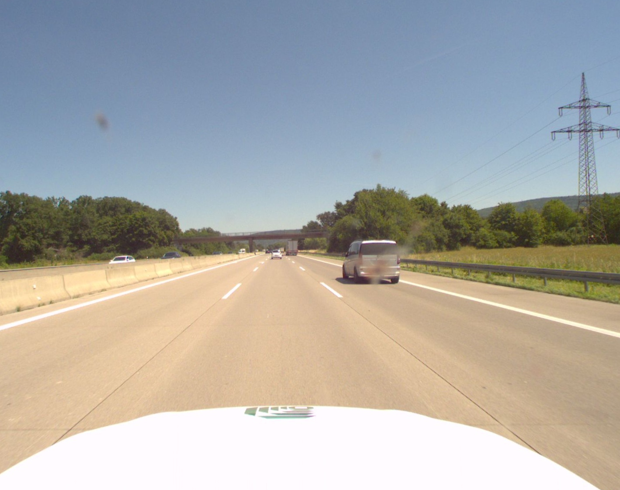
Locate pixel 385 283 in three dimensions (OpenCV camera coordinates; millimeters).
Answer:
(3134, 1637, 18482)

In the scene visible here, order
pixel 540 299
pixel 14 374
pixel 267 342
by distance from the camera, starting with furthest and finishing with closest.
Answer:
pixel 540 299
pixel 267 342
pixel 14 374

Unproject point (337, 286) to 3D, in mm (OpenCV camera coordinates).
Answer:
(1040, 1653, 17037)

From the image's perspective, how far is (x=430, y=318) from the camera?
923 cm

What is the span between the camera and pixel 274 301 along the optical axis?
12.4 meters

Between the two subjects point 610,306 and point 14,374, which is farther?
point 610,306

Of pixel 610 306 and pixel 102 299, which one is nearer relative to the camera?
pixel 610 306

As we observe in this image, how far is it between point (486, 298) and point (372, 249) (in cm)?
530

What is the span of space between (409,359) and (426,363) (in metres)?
0.24

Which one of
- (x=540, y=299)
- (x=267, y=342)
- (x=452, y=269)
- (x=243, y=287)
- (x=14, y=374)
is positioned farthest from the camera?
(x=452, y=269)

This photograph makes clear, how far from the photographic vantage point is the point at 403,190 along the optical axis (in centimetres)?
8075

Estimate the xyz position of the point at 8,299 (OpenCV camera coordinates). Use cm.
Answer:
(-789, 140, 1039)

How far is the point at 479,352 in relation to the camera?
6.33 meters

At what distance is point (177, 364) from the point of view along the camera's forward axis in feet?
18.3

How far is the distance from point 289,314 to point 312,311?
74cm

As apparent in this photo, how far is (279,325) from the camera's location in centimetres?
843

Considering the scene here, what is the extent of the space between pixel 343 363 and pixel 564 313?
6773mm

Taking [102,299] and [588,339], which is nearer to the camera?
[588,339]

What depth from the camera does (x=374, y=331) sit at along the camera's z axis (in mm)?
7757

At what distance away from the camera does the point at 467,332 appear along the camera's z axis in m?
7.81

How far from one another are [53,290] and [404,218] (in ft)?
220

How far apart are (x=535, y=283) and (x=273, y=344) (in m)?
14.4

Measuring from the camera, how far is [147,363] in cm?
565
